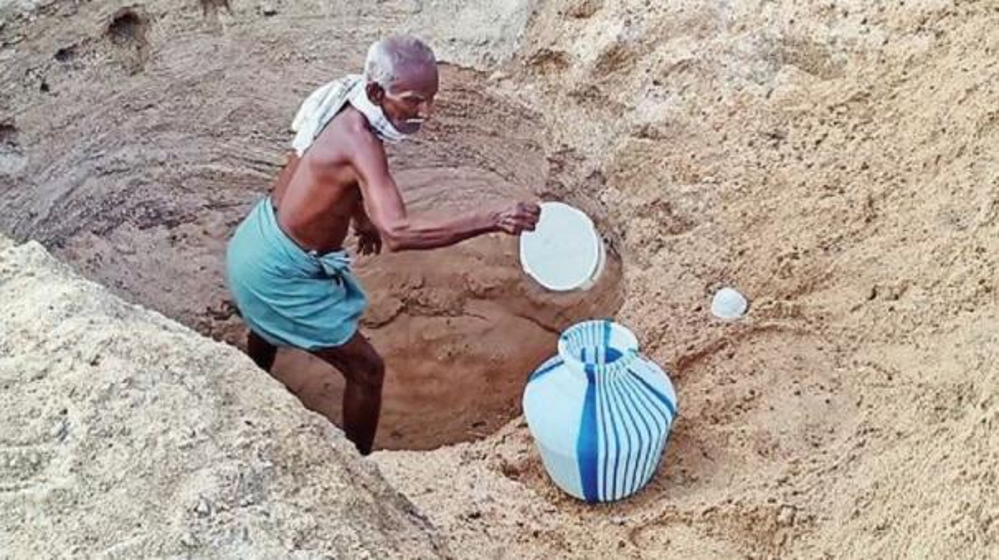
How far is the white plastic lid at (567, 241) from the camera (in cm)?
329.9
